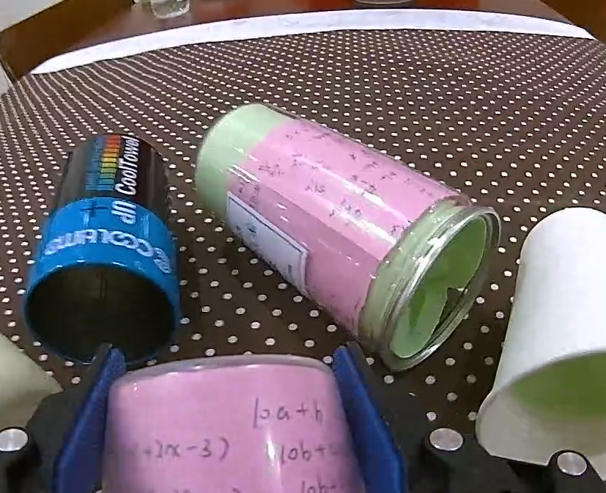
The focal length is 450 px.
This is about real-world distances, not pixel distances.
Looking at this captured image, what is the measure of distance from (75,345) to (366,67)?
347 millimetres

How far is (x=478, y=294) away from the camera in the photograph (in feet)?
0.654

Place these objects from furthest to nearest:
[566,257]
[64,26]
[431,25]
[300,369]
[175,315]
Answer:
[64,26], [431,25], [175,315], [566,257], [300,369]

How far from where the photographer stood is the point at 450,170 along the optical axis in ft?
0.884

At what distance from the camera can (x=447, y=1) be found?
1.900ft

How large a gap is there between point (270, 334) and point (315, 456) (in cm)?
11.6

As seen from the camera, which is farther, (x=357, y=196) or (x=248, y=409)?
(x=357, y=196)

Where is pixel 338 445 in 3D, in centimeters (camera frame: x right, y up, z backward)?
(0.9, -4.2, -8.9)

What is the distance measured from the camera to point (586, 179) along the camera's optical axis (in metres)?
0.251

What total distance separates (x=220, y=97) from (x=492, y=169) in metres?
0.241

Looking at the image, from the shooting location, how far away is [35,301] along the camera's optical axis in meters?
0.153

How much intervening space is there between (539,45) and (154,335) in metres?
0.493

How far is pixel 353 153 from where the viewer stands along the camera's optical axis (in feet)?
0.570

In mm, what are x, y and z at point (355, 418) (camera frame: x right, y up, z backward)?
(13, -39, -98)

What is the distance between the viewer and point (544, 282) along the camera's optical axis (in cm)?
13.6

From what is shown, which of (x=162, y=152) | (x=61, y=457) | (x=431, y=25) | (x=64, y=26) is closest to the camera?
(x=61, y=457)

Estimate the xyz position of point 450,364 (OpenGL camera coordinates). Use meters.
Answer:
(0.062, -0.048, -0.177)

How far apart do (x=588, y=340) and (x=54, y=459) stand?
0.124 metres

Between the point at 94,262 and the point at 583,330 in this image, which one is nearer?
the point at 583,330

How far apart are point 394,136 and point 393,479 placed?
0.262m

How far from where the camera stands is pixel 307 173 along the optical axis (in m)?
0.172

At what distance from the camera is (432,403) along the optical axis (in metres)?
0.164

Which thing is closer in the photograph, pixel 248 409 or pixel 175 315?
pixel 248 409
